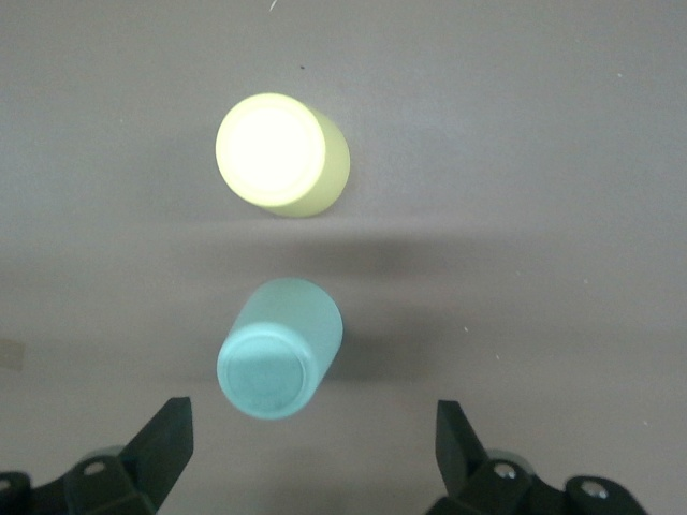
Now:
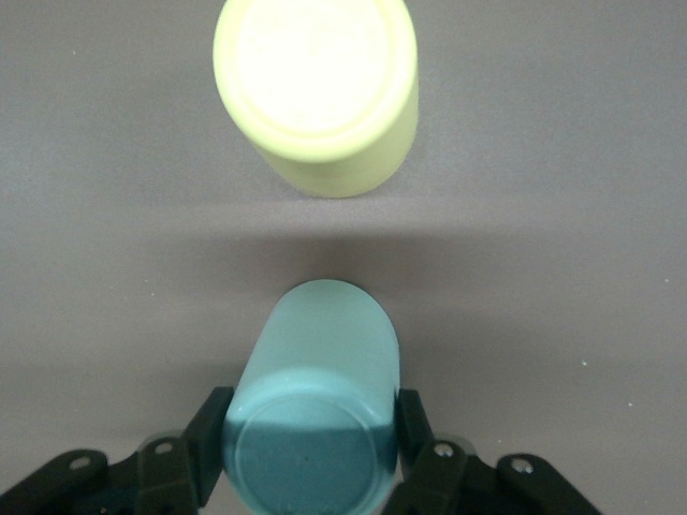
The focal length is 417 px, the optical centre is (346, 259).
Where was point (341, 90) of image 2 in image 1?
[284, 170]
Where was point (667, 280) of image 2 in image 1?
[518, 273]
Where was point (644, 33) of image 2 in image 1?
[496, 112]
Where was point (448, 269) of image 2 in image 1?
[372, 266]
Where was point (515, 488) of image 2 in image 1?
on the gripper
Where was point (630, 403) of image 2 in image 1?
[497, 357]
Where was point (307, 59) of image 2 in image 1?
[266, 153]
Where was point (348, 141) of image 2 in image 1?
[288, 196]
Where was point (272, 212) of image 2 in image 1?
[254, 227]
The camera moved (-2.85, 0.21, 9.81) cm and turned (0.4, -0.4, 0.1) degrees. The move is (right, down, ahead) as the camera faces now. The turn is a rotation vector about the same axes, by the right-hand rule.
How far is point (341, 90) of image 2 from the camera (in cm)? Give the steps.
Same point in image 1: (284, 170)
Lens distortion: small
Without the rotation = (284, 170) rotated by (-0.4, 0.4, -0.1) degrees = (287, 173)
Disparity in y = 173 − 90 = 83 px
Pixels from centre = 173 − 259 = -86 px
Depth = (focal length × move down − pixels from centre × move ahead) ÷ disparity = (417 × 0.21 − (-86) × 9.81) ÷ 83 = (87.57 − (-843.66)) ÷ 83 = 931.23 ÷ 83 = 11.2 cm
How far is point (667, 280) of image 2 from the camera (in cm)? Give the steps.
Same point in image 1: (518, 273)
Lens distortion: small
Without the rotation = (518, 273) rotated by (-0.4, 0.4, -0.1) degrees = (521, 276)
Disparity in x = 521 − 667 = -146 px
Pixels from centre = 521 − 346 = 175 px
Depth = (focal length × move right − pixels from centre × move ahead) ÷ disparity = (417 × (-2.85) − 175 × 9.81) ÷ (-146) = (-1188.45 − 1716.75) ÷ (-146) = -2905.2 ÷ (-146) = 19.9 cm
